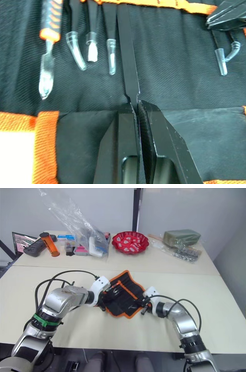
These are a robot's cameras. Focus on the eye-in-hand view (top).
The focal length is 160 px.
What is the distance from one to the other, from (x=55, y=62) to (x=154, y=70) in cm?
6.7

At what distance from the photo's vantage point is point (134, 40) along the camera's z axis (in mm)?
119

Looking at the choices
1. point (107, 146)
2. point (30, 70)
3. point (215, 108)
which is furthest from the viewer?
point (215, 108)

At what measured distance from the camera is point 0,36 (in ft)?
0.29

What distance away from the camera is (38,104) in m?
0.09

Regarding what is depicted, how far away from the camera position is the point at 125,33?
118 millimetres

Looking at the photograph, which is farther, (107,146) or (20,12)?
(20,12)

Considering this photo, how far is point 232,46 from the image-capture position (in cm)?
13.6

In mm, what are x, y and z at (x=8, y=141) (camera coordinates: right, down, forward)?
(-61, 26, 83)

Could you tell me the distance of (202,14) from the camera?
5.50 inches

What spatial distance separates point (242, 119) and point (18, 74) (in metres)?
0.15

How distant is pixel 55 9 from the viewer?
3.82 inches

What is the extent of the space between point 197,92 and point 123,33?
0.07 m

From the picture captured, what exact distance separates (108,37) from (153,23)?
40 millimetres

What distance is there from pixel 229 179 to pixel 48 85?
127mm

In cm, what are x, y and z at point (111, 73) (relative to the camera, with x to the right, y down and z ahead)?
(-0.8, -1.3, 10.8)

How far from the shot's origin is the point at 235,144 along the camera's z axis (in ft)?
0.35

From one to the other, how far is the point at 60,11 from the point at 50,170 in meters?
0.10

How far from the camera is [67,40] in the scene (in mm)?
107

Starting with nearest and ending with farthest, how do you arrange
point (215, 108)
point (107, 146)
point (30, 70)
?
point (107, 146), point (30, 70), point (215, 108)

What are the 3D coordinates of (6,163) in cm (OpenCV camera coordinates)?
(-6.0, 3.7, 8.0)
